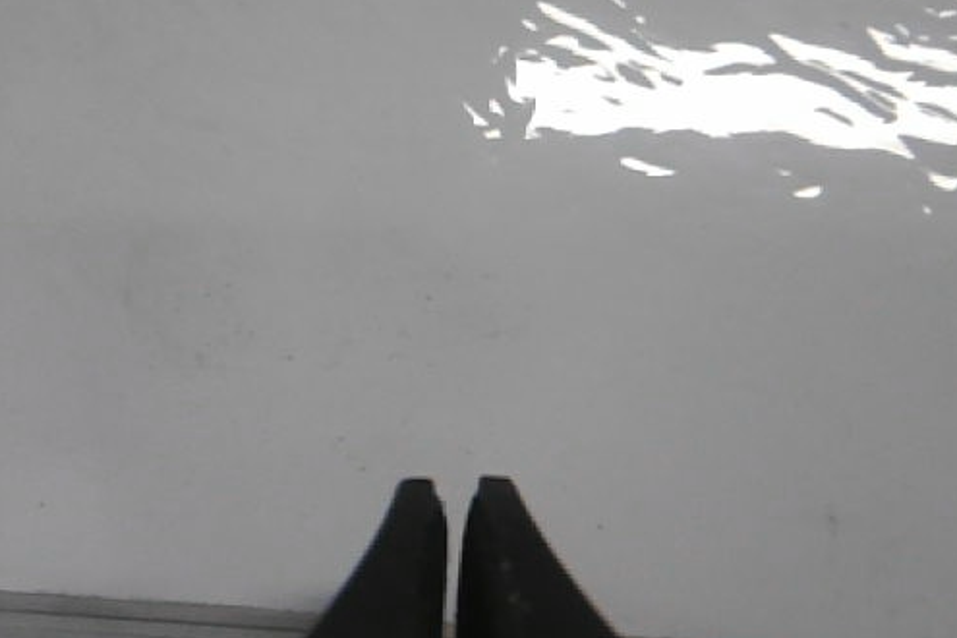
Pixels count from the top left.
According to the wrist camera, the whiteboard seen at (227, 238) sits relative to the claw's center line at 1.7 cm up.
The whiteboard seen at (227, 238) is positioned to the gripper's left.
